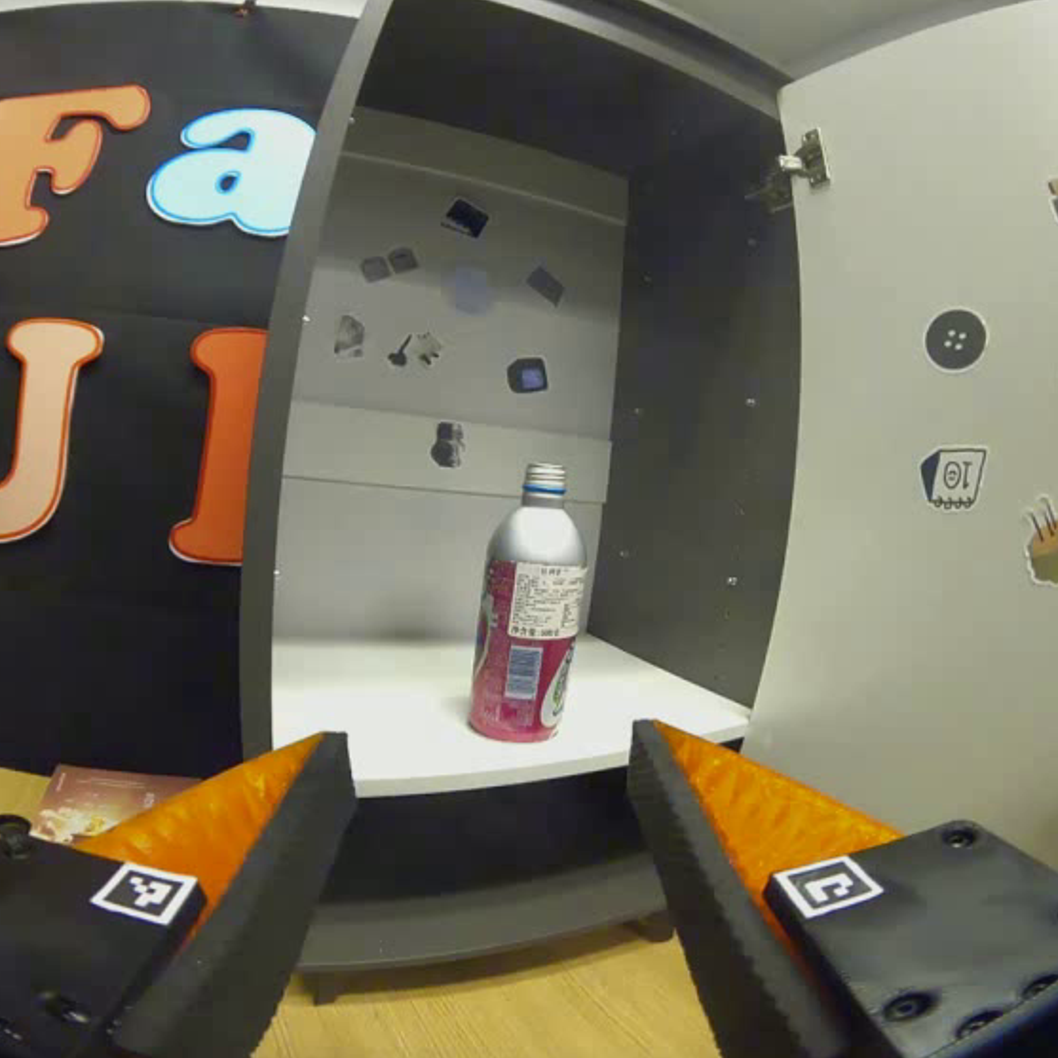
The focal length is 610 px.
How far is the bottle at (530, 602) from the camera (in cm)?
37.4
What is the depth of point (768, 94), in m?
0.399
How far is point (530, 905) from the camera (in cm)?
36.6
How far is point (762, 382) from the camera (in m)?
0.445
